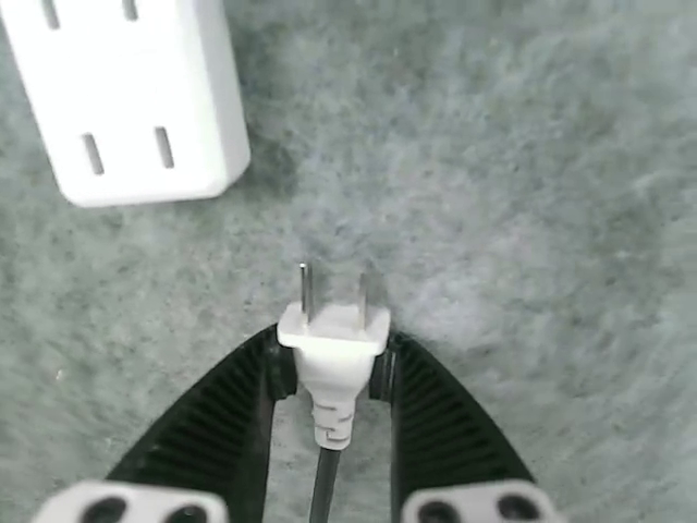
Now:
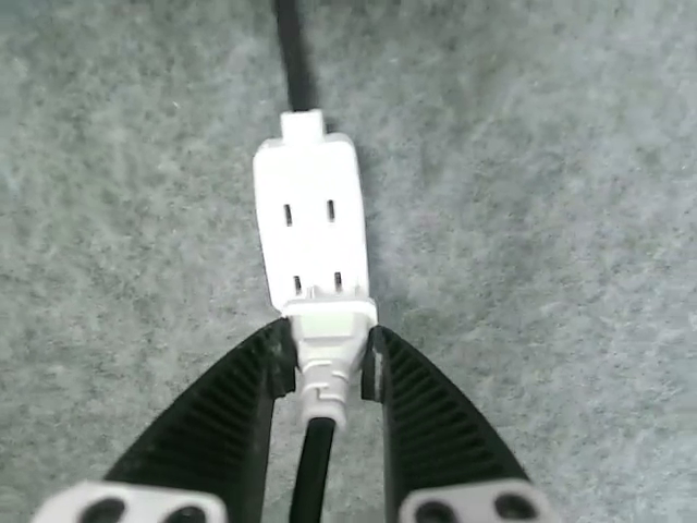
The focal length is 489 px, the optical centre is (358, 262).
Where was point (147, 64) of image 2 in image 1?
out of view
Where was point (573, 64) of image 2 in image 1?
out of view
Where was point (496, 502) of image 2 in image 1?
on the gripper
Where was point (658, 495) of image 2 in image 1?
out of view
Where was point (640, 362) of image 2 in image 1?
out of view
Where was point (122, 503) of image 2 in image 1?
on the gripper
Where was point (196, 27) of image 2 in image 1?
out of view
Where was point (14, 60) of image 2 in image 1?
out of view
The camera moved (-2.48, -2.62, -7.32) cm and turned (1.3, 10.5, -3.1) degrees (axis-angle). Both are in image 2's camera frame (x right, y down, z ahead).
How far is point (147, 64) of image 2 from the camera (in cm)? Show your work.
Match in image 1: out of view, so can't triangulate
Estimated depth ≈ 13.4 cm
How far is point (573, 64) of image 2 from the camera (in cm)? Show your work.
Match in image 1: out of view, so can't triangulate
Estimated depth ≈ 13.9 cm
